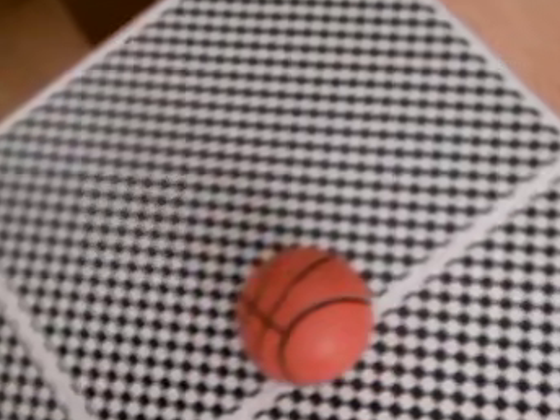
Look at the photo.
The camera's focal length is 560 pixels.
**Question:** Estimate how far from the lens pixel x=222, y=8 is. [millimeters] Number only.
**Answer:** 308

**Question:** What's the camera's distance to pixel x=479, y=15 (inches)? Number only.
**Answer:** 11.7

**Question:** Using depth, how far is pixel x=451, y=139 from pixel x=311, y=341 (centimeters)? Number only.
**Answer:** 13.0

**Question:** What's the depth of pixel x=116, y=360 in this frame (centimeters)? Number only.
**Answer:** 28.9

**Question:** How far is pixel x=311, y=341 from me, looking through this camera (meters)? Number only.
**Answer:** 0.221

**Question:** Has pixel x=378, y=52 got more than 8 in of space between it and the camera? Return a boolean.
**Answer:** true

